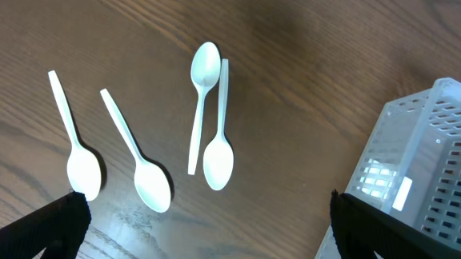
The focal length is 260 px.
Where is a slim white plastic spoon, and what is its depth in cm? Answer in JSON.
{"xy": [206, 67], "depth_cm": 33.2}
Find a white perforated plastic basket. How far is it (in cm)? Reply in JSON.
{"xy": [427, 150], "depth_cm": 35.4}
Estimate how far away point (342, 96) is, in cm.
35.6
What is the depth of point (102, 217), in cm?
31.3
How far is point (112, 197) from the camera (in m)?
0.316
